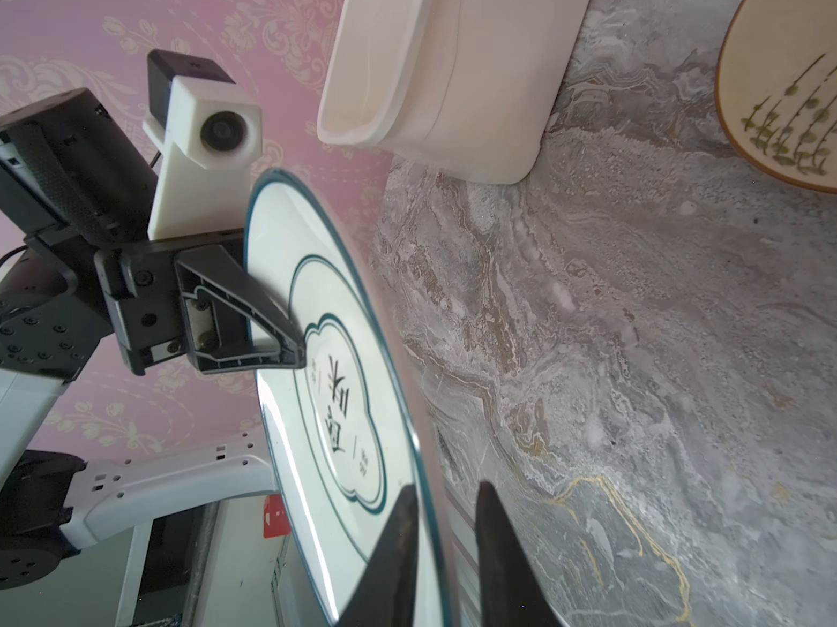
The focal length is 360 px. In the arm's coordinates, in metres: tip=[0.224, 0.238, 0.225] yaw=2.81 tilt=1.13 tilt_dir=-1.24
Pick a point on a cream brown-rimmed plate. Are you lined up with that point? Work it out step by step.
Cream brown-rimmed plate: pixel (836, 70)
Where the gripper would land if lowered straight down: (728, 466)
Error right in the picture ~ 0.096 m
Error up in the picture ~ 0.200 m
Picture right, in the arm's axes = (cos(yaw), sin(yaw)) = (cos(2.81), sin(2.81)) = (-0.946, 0.326)
Picture up, in the arm's axes = (-sin(yaw), cos(yaw)) = (-0.326, -0.946)
Move = error right * picture right + error up * picture up = 0.096 * (-0.946, 0.326) + 0.200 * (-0.326, -0.946) = (-0.156, -0.158) m
New position = tip + move = (0.224, 0.238) + (-0.156, -0.158) = (0.068, 0.080) m
Distance to move = sqrt((-0.156)**2 + (-0.158)**2) = 0.222 m
Lined up (within 0.02 m)? 0.222 >= 0.02, so no
